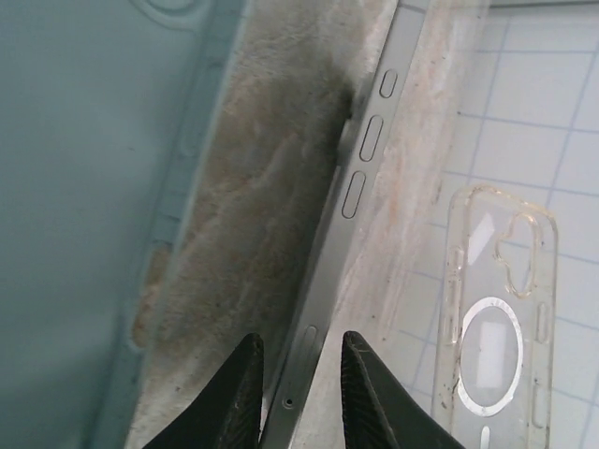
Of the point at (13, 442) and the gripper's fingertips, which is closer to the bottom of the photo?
the point at (13, 442)
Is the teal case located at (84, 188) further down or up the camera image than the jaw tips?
up
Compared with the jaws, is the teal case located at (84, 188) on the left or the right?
left
